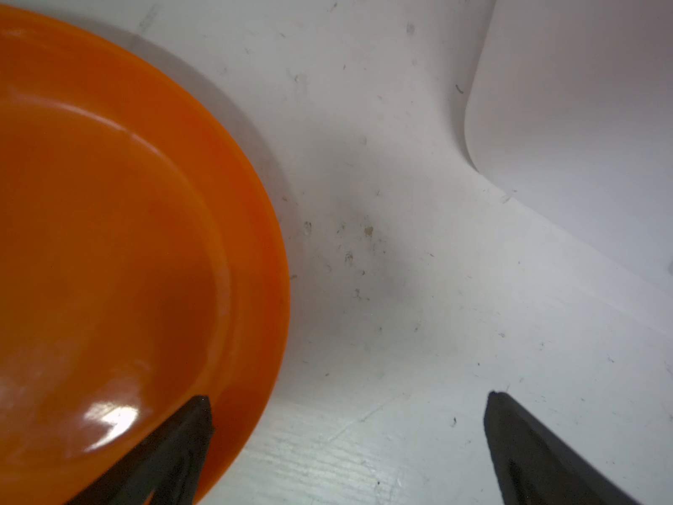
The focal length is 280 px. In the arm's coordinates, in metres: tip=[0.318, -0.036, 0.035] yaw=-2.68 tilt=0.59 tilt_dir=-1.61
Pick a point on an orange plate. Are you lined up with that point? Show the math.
Orange plate: at (83, 240)
Where the gripper would land: (333, 378)
Gap right in the image ≈ -0.082 m
Gap up in the image ≈ 0.053 m
Image right, in the arm's axes = (cos(yaw), sin(yaw)) = (cos(-2.68), sin(-2.68)) = (-0.895, -0.445)
Image up, in the arm's axes = (-sin(yaw), cos(yaw)) = (0.445, -0.895)
Move = gap right × image right + gap up × image up = -0.082 × (-0.895, -0.445) + 0.053 × (0.445, -0.895) = (0.097, -0.011) m
New position = tip + move = (0.318, -0.036) + (0.097, -0.011) = (0.415, -0.047) m
Length of the move = √(0.097² + (-0.011)²) = 0.098 m
Lined up (within 0.02 m)? 0.098 ≥ 0.02, so no
